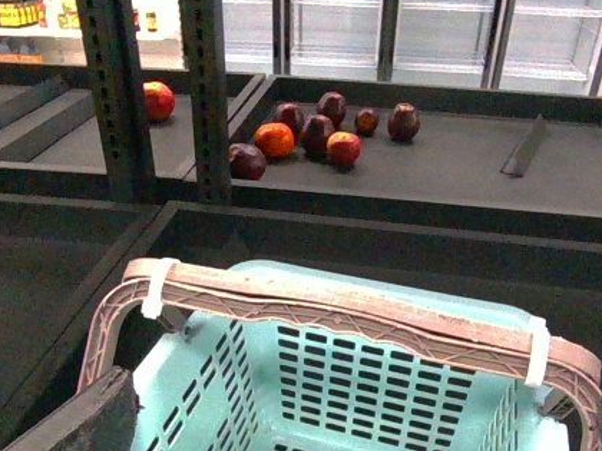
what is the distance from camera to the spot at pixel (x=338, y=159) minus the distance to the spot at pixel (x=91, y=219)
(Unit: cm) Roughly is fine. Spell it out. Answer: thirty-one centimetres
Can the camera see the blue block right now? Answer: nope
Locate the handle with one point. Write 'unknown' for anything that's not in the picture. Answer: (x=356, y=308)
